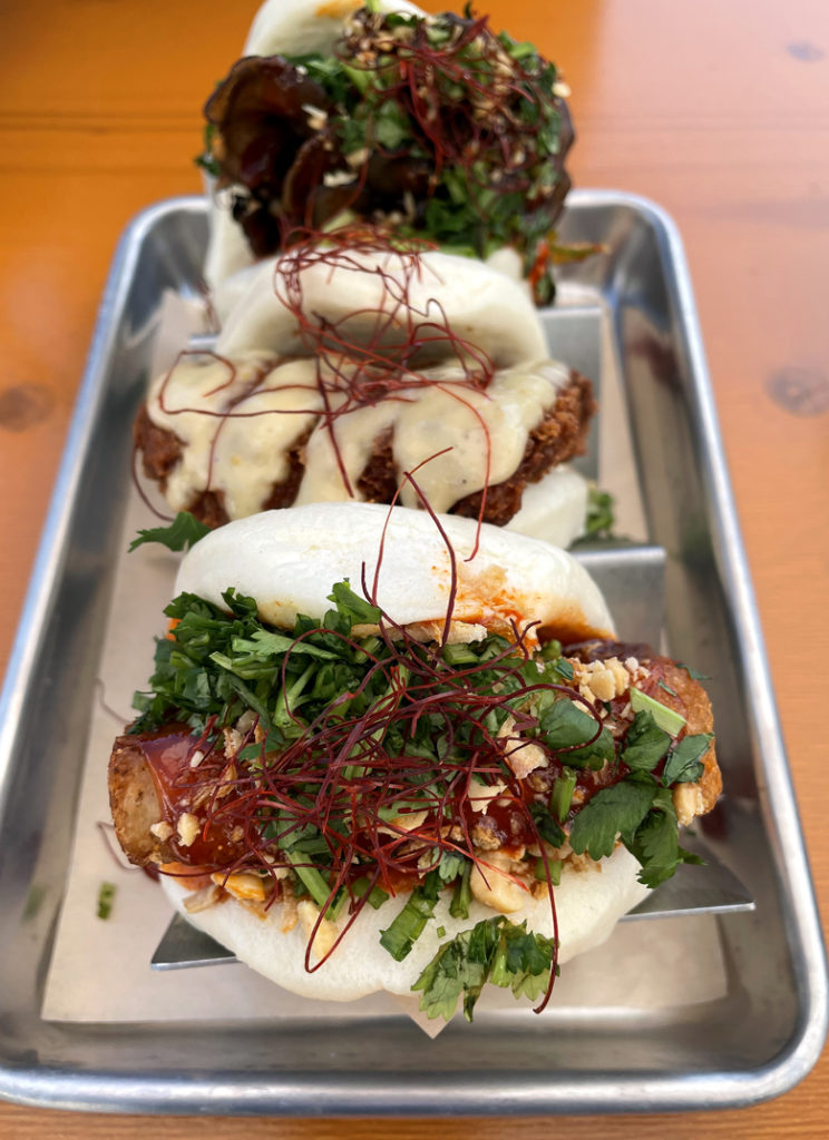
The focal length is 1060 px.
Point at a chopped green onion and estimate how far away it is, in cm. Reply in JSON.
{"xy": [410, 919], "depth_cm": 18.0}
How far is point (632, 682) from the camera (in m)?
0.197
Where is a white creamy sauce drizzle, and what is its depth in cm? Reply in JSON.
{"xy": [299, 408], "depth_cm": 22.6}
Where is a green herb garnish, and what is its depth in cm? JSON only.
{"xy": [485, 965], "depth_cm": 18.0}
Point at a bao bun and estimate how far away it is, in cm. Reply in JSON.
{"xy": [407, 597], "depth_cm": 18.5}
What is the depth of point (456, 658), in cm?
18.5
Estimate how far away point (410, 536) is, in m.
0.192
